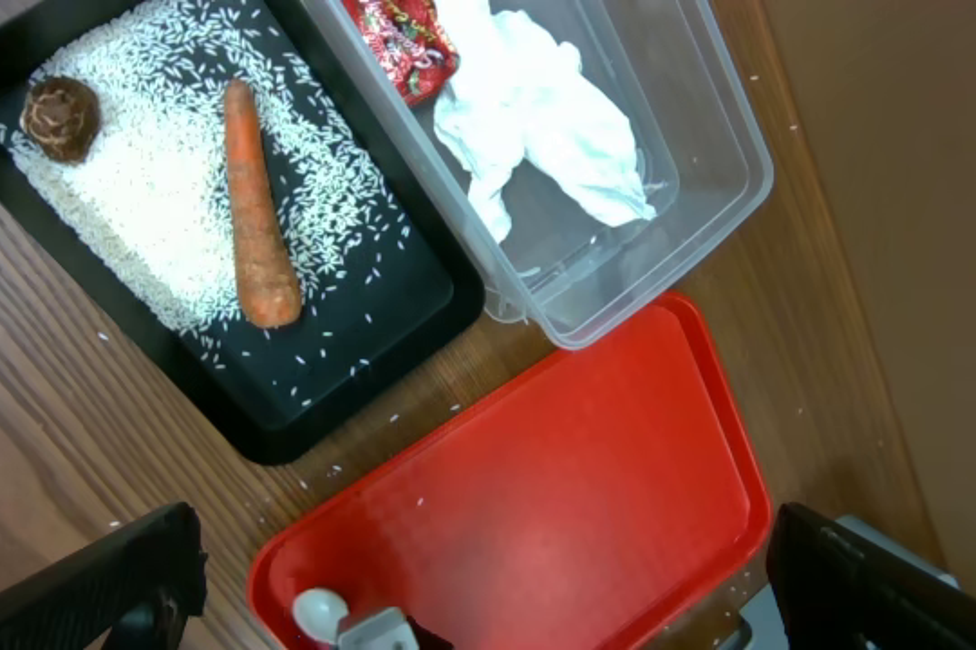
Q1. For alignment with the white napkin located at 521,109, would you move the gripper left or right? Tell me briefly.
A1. Going by the photo, right.

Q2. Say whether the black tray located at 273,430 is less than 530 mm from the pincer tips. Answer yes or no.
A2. yes

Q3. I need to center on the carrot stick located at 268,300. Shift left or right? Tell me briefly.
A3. Confirmed: left.

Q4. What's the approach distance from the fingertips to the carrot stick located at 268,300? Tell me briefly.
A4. The carrot stick located at 268,300: 244 mm.

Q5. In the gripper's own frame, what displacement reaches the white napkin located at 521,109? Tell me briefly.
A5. Shift 20 mm right, 33 mm up and 327 mm forward.

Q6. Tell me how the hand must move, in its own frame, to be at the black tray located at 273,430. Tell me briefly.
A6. Go 146 mm left, 165 mm down and 253 mm forward.

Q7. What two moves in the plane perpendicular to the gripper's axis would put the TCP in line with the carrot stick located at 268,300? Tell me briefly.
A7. Move the gripper 130 mm left and 65 mm down.

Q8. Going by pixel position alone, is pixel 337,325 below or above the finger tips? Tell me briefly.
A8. Pixel 337,325 appears above the finger tips in the image.

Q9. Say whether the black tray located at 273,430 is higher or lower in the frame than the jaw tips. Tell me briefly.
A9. In the frame, the black tray located at 273,430 appears higher than the jaw tips.

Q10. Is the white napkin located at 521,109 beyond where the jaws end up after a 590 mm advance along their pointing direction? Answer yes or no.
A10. no

